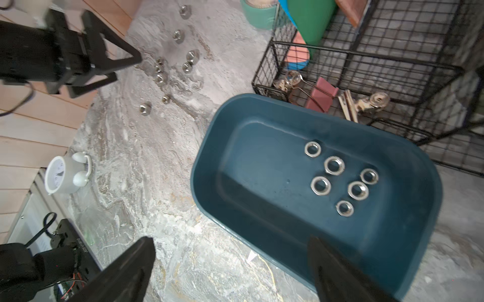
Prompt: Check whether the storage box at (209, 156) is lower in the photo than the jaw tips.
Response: No.

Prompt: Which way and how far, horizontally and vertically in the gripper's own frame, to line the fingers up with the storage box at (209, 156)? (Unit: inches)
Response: Shift 1.5in to the left and 1.6in down.

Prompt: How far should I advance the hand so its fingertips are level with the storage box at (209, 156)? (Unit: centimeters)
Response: 16.7cm along the approach axis.

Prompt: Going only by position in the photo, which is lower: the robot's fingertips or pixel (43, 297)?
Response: In the photo, pixel (43, 297) appears lower than the robot's fingertips.

